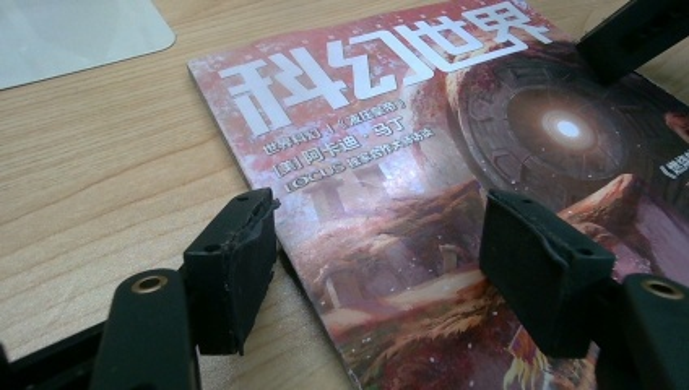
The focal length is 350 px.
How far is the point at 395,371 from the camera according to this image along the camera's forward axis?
8.7 centimetres

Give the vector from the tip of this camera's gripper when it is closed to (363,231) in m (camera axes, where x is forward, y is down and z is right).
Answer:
(-0.005, 0.005, -0.005)

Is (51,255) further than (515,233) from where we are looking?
Yes

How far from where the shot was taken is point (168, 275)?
65mm

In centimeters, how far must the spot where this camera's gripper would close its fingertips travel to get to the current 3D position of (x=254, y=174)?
4.3

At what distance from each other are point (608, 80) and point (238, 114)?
163 mm

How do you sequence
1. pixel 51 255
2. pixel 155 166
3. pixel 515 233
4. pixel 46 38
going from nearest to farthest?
1. pixel 515 233
2. pixel 51 255
3. pixel 155 166
4. pixel 46 38

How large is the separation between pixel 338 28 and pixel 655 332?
0.16m

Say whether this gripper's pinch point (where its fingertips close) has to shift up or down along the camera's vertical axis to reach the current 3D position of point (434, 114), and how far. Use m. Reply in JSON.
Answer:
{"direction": "up", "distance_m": 0.038}

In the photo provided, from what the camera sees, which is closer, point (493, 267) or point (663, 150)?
point (493, 267)

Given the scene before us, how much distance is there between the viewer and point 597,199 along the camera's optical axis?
121 mm

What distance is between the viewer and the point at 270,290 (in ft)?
0.33

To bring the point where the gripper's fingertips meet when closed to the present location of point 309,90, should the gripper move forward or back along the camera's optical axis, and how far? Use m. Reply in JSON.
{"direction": "forward", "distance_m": 0.030}

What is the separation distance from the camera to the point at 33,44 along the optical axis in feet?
0.49

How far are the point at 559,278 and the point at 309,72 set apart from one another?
121 millimetres

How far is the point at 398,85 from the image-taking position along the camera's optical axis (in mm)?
147

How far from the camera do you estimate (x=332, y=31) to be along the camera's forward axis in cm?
16.6

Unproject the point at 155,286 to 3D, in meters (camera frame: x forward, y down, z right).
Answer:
(0.064, 0.017, -0.035)

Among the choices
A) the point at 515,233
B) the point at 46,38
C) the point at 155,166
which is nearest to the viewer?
the point at 515,233

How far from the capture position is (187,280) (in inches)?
2.59

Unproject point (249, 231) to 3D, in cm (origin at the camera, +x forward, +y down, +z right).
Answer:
(7.5, 0.8, -2.0)

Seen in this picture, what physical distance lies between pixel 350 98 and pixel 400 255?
0.226 feet

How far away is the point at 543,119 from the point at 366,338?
0.373 ft

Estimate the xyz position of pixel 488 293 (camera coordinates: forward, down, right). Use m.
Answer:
(0.088, 0.025, 0.036)

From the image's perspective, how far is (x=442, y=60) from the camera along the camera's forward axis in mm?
159

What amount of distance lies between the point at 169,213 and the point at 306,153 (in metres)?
0.05
